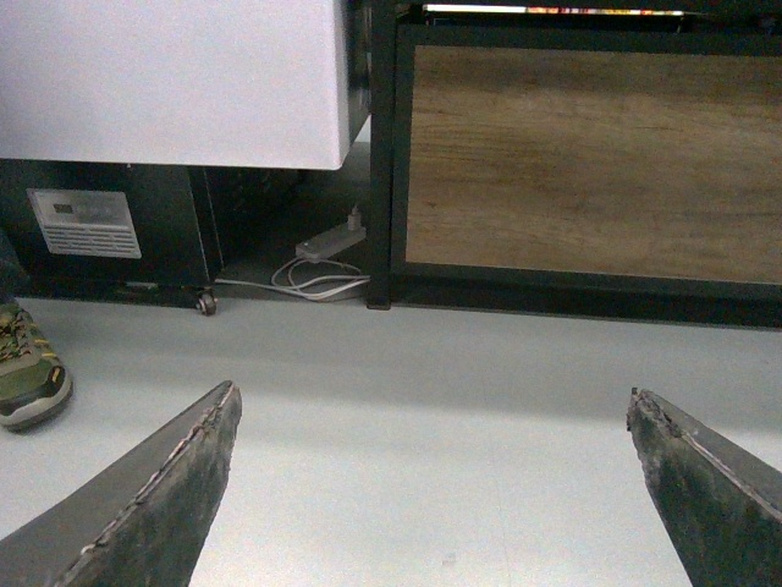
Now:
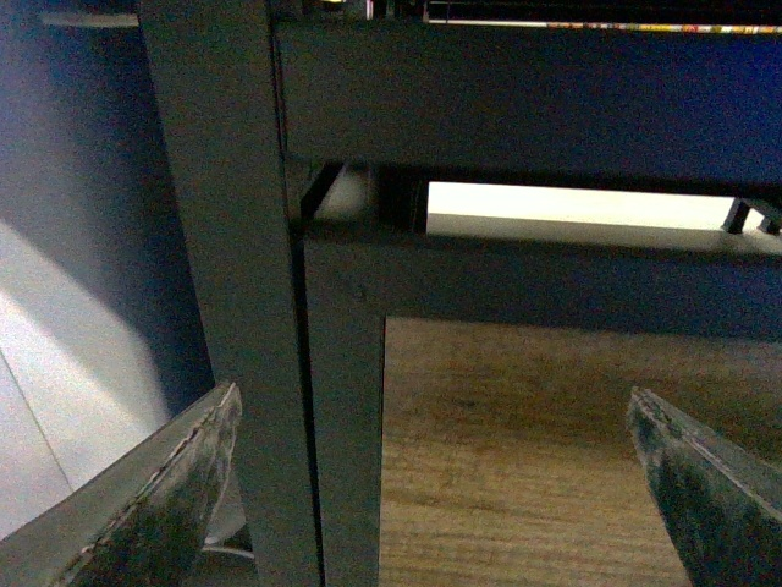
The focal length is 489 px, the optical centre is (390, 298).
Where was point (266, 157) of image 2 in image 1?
moved
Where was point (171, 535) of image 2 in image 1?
on the gripper
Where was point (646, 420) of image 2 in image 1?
on the gripper
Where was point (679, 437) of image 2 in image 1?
on the gripper
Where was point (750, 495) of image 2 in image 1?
on the gripper
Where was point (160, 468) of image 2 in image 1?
on the gripper
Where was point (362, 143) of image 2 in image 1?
moved
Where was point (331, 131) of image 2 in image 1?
moved
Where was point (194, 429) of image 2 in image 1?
on the gripper
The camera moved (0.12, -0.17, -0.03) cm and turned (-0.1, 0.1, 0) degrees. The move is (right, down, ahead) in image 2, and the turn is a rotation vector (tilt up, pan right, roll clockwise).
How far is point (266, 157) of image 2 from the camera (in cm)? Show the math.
Same point in image 1: it moved, so can't triangulate
Estimated depth ≈ 15.4 cm
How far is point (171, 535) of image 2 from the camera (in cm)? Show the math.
Same point in image 1: it moves with the camera, so can't triangulate
Estimated depth ≈ 7.6 cm
